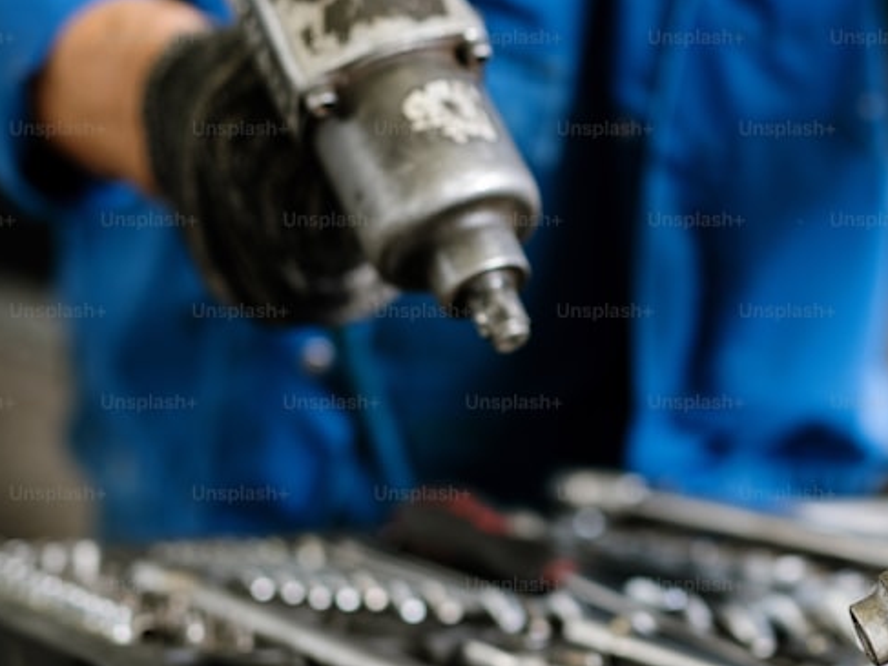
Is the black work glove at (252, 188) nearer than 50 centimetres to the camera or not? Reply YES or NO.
NO

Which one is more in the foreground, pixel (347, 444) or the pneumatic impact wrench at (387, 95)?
the pneumatic impact wrench at (387, 95)

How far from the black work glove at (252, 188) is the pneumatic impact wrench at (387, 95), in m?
roughly 0.086 metres

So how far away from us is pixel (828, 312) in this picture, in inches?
roughly 47.3 inches

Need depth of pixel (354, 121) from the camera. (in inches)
roughly 31.8 inches

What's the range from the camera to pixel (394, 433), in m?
roughly 1.147 metres

